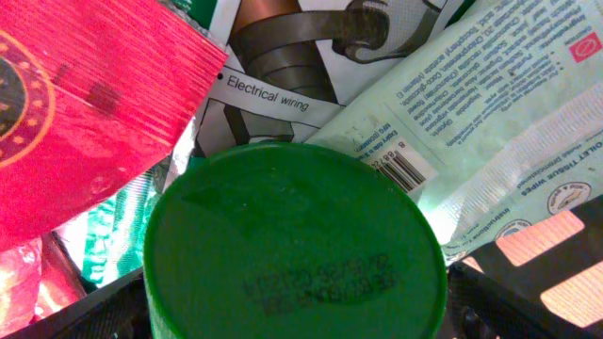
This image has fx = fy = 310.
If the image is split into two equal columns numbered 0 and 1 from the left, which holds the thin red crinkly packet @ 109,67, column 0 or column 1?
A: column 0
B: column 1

A

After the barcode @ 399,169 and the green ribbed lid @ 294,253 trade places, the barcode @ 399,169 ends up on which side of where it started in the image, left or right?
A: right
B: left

B

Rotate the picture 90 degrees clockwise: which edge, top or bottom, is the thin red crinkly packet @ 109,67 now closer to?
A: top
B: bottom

A

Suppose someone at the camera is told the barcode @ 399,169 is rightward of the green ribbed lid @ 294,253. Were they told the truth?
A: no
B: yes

B

